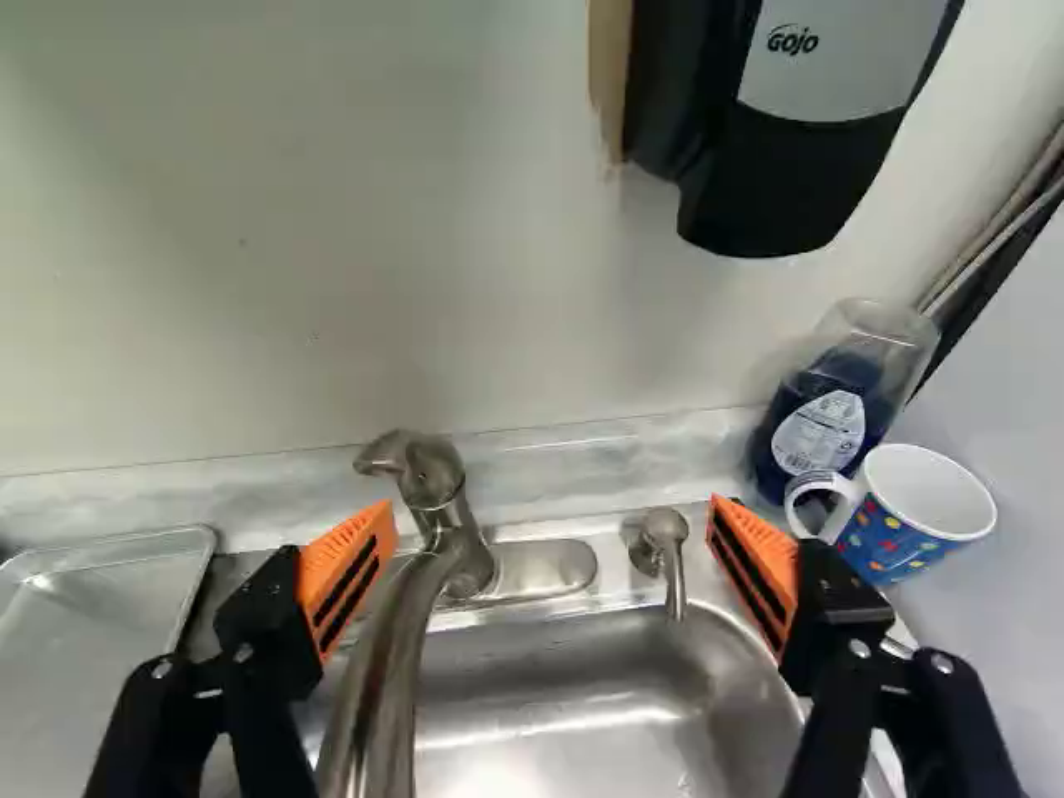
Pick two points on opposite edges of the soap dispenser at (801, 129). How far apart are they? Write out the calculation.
Physical size: about 13.0 cm
Edge pixels: (625, 129), (898, 129)
Size in pixels = 898 - 625 = 273 px
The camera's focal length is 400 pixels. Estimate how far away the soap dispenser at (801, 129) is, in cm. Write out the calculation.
Distance = focal length * physical size / size in pixels = 400 * 13.0 / 273 = 19.0 cm
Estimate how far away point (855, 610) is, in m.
0.105
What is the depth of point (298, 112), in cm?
21.6
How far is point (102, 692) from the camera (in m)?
0.327
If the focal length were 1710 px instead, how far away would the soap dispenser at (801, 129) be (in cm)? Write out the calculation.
Distance = focal length * physical size / size in pixels = 1710 * 13.0 / 273 = 81.4 cm
